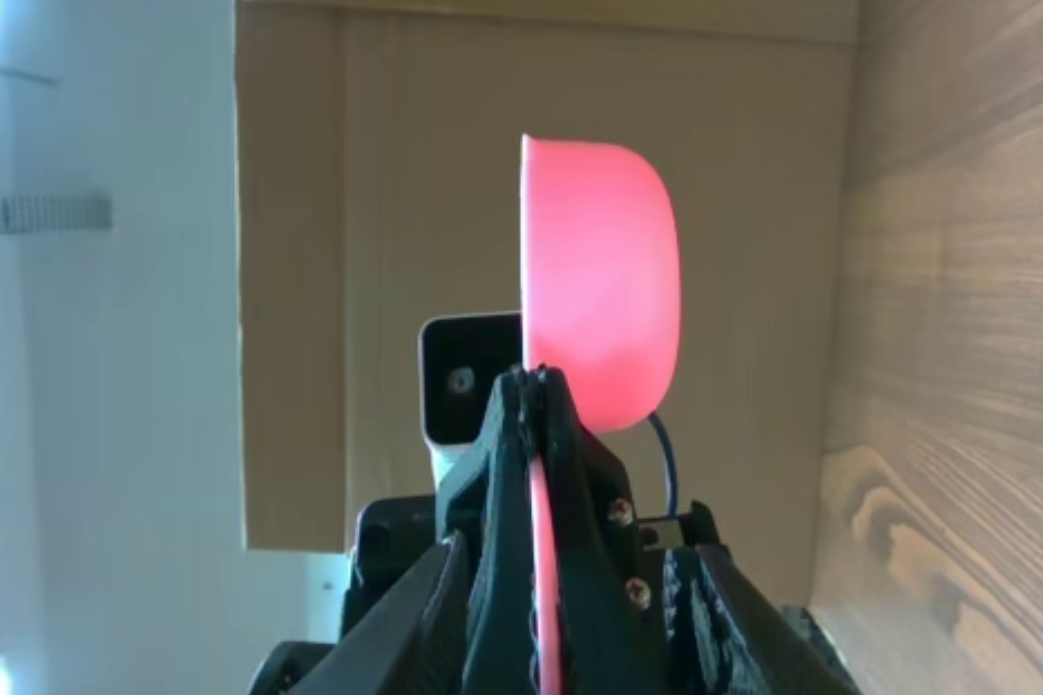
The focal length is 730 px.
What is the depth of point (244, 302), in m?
0.859
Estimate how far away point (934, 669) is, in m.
0.574
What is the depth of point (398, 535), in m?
0.190
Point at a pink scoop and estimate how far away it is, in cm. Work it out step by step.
Location: (597, 215)
Opposite edges: (523, 284), (677, 284)
Size in pixels = 677 - 523 = 154 px
Physical size ≈ 3.2 cm
Depth = focal length · physical size / size in pixels = 730 · 3.2 / 154 = 15.2 cm
